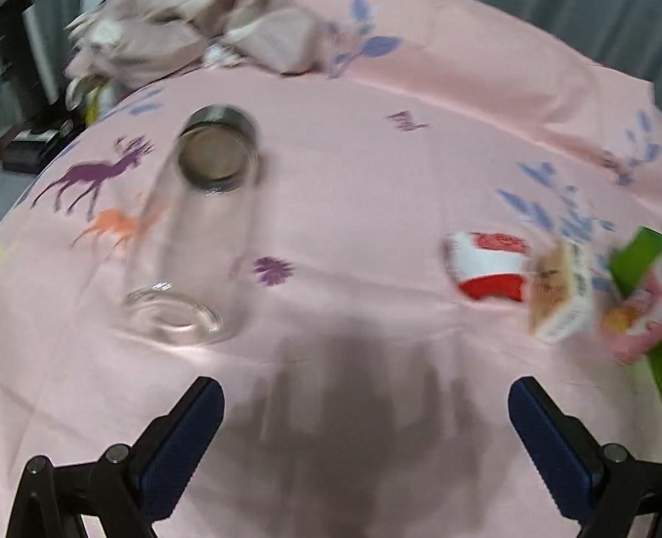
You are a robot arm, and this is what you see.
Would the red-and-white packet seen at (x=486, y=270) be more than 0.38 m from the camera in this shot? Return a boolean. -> false
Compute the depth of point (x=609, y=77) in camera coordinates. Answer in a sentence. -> Its depth is about 0.431 m.
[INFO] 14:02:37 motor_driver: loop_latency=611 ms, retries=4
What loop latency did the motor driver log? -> The logged loop latency was 611 ms.
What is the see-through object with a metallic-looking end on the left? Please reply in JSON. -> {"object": "clear glass jar or bottle"}
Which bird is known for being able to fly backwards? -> The hummingbird
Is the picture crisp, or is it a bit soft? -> A bit soft and blurry
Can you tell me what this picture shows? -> A robot gripper's two fingers reach over a pale pink cloth printed with animals and leaves, with a clear glass container and a few small packages lying on it.
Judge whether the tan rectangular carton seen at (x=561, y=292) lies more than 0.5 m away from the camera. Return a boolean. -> false
